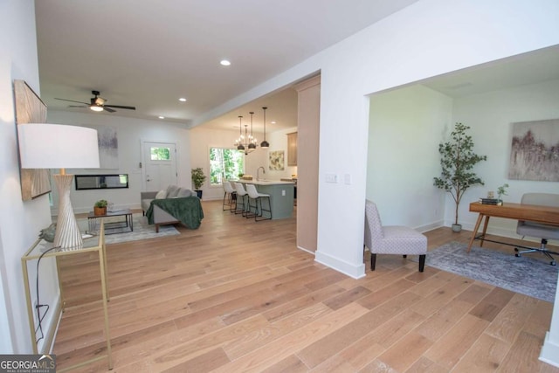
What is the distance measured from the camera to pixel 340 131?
9.17 feet

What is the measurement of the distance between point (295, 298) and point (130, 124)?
7.40 meters

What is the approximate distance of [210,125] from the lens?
8.34 metres

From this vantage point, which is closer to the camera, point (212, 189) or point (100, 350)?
point (100, 350)

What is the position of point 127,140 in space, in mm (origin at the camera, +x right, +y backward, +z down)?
(-4594, -7199, -1403)

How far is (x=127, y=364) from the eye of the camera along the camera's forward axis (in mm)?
1517

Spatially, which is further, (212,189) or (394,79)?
(212,189)

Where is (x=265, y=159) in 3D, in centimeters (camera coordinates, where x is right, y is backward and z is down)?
(-58, -1023, -117)

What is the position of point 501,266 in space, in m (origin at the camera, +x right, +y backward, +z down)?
(2.81, -3.00, 1.02)

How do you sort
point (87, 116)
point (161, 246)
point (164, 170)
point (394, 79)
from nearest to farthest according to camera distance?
point (394, 79) → point (161, 246) → point (87, 116) → point (164, 170)

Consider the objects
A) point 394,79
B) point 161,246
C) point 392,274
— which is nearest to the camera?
point 394,79

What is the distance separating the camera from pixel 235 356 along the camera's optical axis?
159cm

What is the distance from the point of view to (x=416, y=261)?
3197 millimetres

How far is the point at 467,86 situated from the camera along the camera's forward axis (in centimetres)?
419

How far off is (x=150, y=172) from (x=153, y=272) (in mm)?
5627

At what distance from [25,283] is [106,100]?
5.18 m

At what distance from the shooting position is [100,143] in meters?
6.76

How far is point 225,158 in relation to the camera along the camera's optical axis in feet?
30.7

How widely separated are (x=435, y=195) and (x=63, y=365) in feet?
18.7

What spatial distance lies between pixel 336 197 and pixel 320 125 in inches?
38.5

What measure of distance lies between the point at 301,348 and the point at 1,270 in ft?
5.70

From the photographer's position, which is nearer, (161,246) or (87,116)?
(161,246)

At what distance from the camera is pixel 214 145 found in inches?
355
